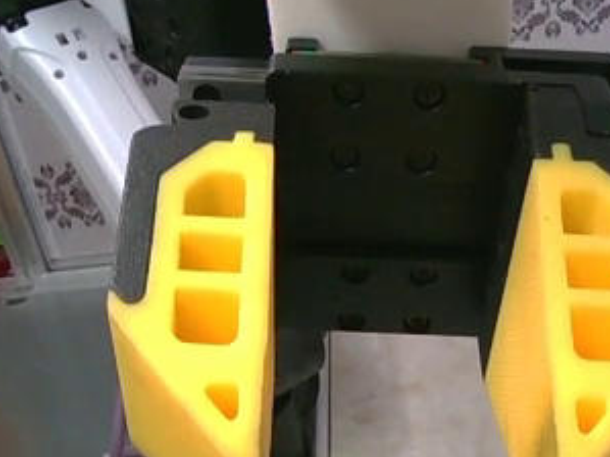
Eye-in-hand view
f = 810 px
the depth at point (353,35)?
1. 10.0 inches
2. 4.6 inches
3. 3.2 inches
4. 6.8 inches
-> 4
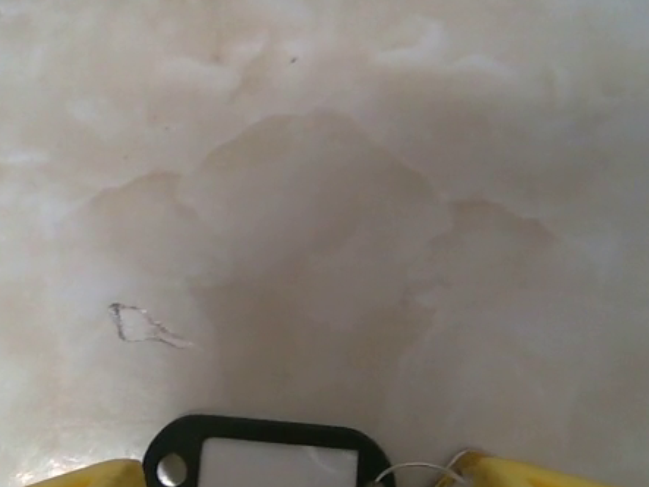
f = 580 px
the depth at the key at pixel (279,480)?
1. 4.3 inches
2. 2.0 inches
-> 1
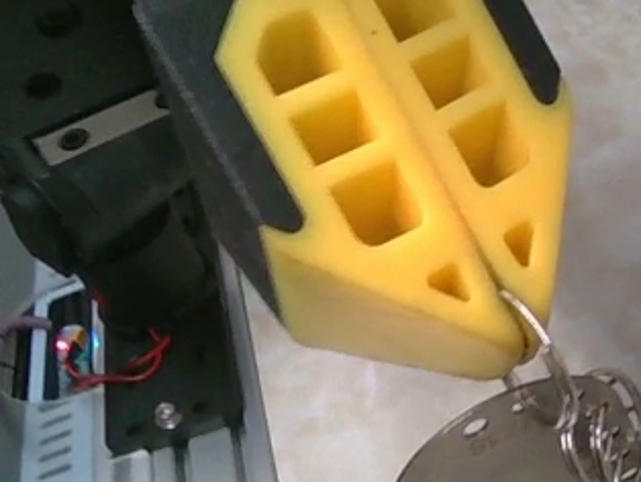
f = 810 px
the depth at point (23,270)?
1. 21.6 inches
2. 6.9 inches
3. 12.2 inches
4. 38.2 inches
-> 1
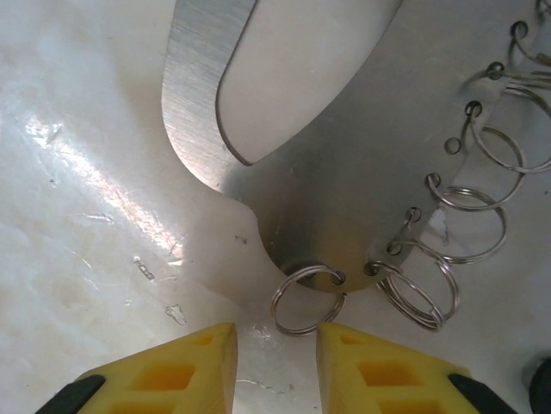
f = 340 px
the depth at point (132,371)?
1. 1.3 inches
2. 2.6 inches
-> 2
